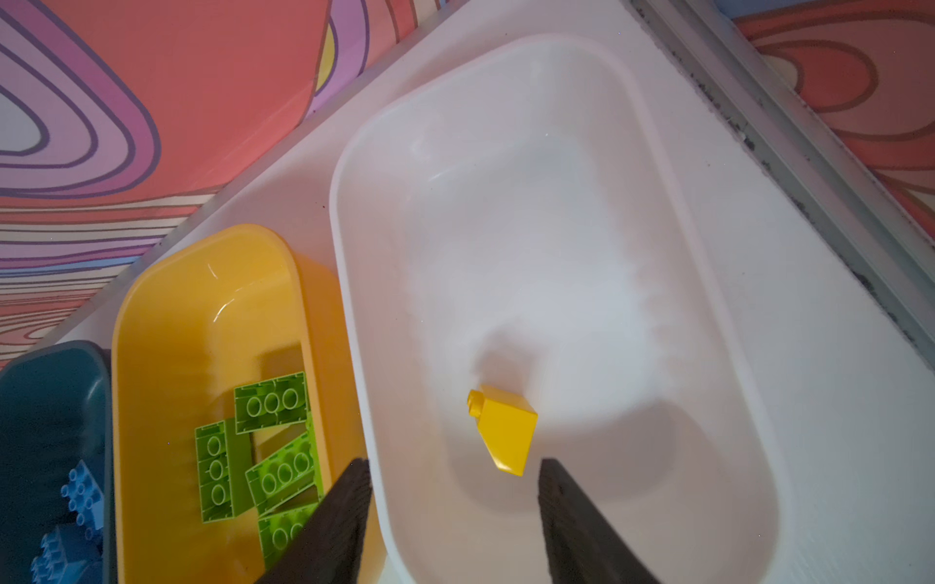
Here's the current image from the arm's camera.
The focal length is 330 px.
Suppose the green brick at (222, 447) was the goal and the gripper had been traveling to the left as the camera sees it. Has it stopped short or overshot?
stopped short

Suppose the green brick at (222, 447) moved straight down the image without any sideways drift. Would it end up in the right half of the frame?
no

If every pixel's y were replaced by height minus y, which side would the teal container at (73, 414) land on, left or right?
left

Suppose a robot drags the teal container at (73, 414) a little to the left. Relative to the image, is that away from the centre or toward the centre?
away from the centre

